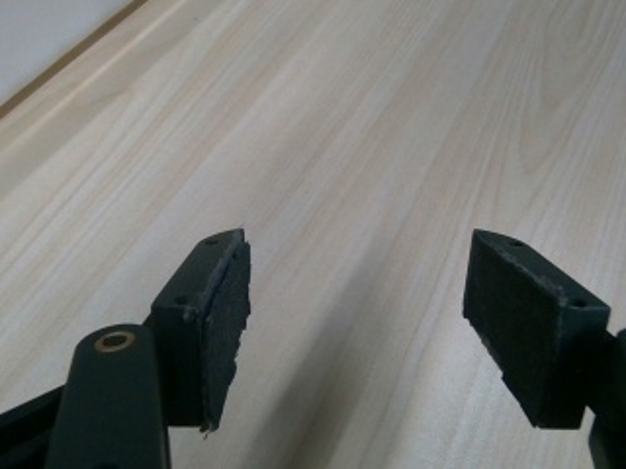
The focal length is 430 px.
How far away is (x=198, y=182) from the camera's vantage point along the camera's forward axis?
0.172 meters

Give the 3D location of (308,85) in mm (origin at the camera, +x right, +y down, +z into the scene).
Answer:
(-2, -69, 197)

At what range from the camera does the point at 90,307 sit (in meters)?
0.148

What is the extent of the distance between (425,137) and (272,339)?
0.363 ft

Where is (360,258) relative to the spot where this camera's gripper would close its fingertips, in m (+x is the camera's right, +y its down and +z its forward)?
(0.007, 0.002, 0.050)

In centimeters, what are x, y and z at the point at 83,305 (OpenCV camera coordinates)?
(-8.0, 2.5, 14.8)

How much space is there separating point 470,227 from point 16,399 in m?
0.171

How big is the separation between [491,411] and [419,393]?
2.6 cm

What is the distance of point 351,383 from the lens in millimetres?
144

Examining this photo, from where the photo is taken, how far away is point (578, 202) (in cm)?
18.1

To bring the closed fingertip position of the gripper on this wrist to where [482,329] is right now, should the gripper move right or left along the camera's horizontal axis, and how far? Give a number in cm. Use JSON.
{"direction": "right", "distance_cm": 2.6}

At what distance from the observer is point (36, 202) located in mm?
163

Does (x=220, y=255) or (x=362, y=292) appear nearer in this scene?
(x=220, y=255)

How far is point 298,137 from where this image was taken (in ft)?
0.605

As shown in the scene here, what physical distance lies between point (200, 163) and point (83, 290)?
0.214ft

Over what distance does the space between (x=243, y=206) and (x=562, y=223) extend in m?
0.133

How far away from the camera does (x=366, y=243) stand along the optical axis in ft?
0.545

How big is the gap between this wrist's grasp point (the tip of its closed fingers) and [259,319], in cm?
5.4

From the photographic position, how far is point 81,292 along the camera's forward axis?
15.0 cm

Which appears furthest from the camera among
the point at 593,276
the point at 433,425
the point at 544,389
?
the point at 593,276

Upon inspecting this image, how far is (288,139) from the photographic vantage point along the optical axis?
184mm

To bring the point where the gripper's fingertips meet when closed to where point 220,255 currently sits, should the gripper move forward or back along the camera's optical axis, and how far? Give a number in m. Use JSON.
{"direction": "back", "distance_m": 0.030}

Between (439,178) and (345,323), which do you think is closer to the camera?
(345,323)

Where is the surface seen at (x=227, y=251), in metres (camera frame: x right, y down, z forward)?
(-0.017, 0.003, 0.086)

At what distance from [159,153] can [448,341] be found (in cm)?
13.6

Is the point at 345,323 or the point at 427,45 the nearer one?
the point at 345,323

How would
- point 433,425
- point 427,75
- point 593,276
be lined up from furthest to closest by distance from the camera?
point 427,75
point 593,276
point 433,425
